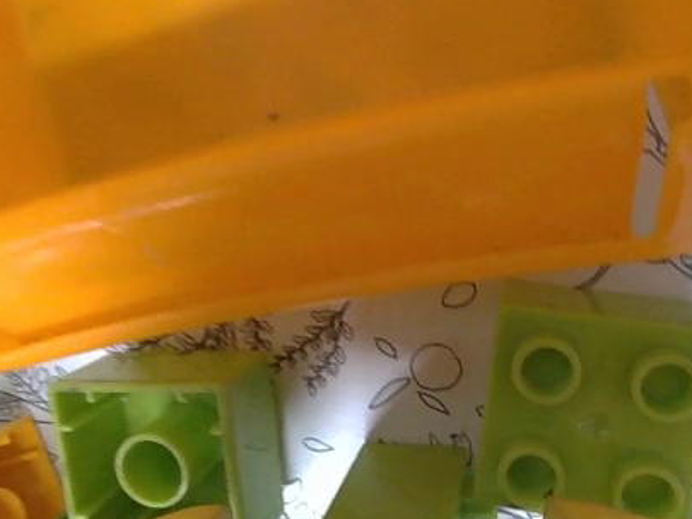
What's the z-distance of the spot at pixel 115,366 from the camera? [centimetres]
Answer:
It's roughly 11.8 cm from the lens.
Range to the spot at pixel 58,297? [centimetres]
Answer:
Roughly 8.7 cm from the viewpoint.
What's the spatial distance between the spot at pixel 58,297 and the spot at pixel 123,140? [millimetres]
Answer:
approx 42 mm
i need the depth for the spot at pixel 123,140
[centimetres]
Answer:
I'd estimate 12.0 cm.
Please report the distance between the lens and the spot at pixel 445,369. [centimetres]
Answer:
Approximately 11.7 cm.
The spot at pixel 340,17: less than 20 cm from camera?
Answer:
yes
